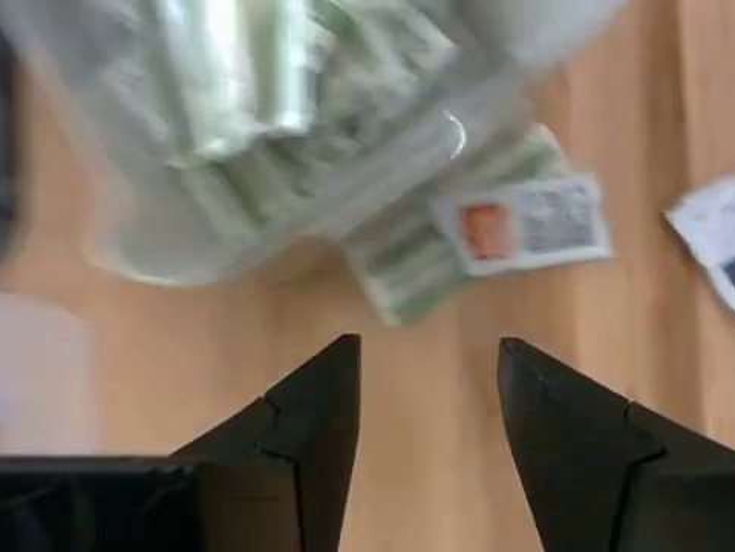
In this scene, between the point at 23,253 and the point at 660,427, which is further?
the point at 23,253

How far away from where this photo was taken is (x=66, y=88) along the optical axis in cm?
18.4

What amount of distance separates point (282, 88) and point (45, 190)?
116 mm

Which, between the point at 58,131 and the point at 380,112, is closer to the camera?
the point at 380,112

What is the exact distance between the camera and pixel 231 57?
149 millimetres

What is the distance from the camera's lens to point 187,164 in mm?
176

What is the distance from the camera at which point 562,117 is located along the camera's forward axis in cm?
18.4

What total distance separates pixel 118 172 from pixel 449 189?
0.116 meters

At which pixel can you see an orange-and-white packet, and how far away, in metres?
[525,226], 0.178 metres

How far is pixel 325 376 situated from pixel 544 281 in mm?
118

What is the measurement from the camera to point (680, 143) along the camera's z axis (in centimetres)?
17.8

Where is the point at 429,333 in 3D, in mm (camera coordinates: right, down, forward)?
(23, 21, 178)

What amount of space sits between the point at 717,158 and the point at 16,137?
0.272 meters

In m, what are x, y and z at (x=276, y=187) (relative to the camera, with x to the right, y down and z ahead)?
(-0.033, -0.032, 0.184)

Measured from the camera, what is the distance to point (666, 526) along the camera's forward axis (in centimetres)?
5.2

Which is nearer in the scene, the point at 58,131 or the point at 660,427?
the point at 660,427

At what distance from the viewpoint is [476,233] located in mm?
179

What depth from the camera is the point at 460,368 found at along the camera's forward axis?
175 millimetres
